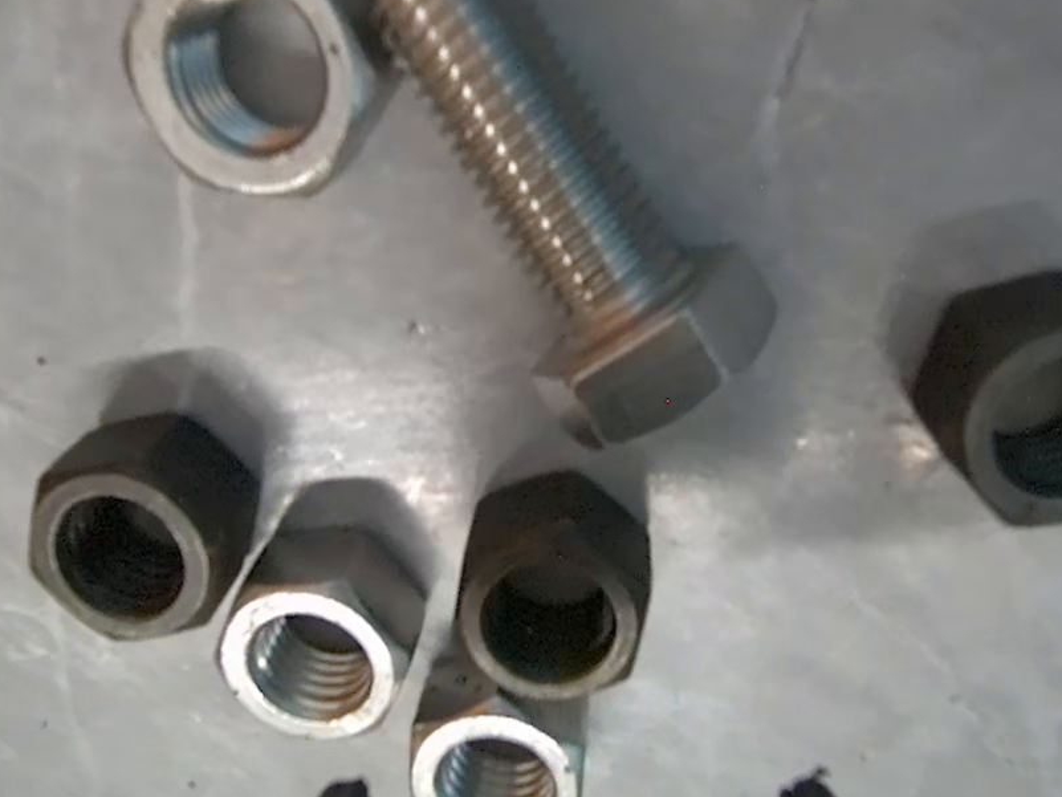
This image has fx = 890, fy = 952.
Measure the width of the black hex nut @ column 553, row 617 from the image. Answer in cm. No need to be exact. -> 2
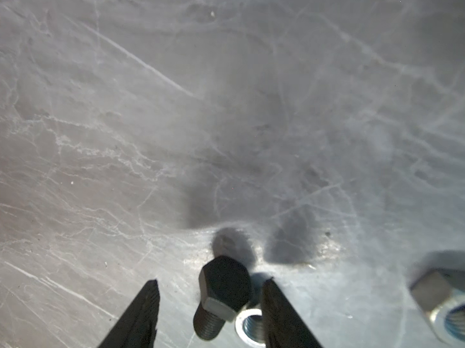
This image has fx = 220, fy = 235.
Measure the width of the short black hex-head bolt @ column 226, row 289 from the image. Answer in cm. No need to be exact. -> 2
